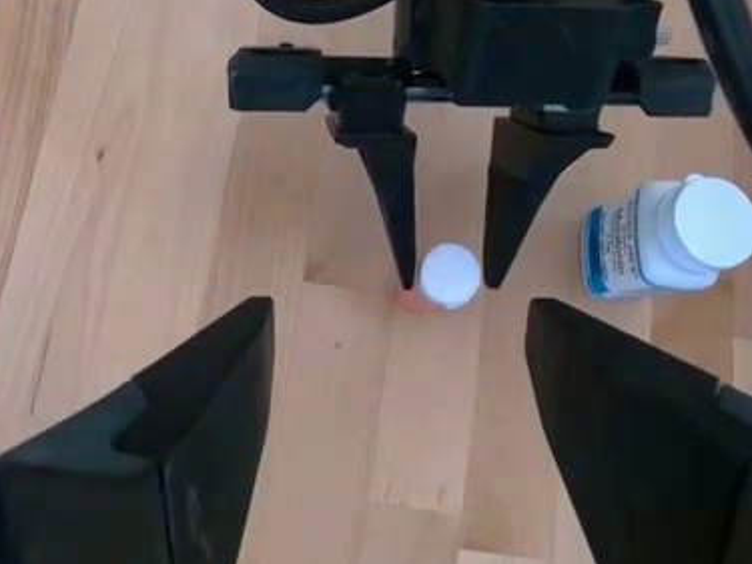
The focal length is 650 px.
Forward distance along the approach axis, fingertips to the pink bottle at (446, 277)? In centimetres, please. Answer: Approx. 15.2 cm
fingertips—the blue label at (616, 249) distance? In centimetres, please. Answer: Approx. 23.6 cm
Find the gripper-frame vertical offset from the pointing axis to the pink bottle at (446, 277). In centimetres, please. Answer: Down: 6.3 cm
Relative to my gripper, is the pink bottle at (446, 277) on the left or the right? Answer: Right
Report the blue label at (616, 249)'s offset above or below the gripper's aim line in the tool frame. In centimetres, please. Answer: Down: 6.6 cm
